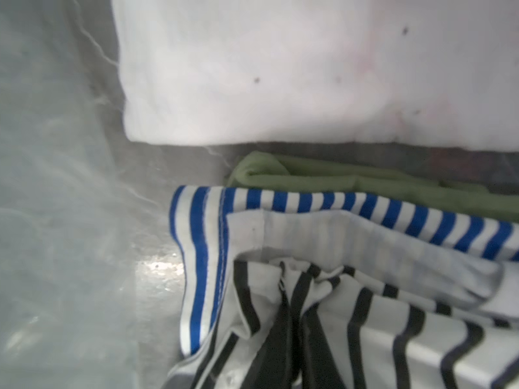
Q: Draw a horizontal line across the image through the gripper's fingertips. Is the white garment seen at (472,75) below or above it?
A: above
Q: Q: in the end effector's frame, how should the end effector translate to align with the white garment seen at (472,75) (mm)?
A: right 68mm, up 88mm
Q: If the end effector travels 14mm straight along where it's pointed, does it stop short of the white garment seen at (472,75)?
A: yes
